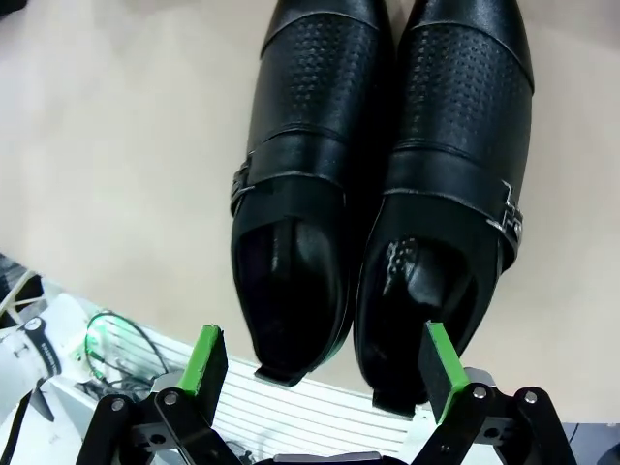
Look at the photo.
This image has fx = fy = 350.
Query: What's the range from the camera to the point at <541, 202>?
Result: 19.8 cm
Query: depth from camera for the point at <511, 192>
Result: 14.3 cm
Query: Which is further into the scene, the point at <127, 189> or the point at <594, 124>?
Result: the point at <127, 189>
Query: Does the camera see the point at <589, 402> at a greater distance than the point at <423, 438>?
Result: no
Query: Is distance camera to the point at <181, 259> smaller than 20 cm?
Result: no
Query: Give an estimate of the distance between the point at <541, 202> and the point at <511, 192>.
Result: 8.2 cm
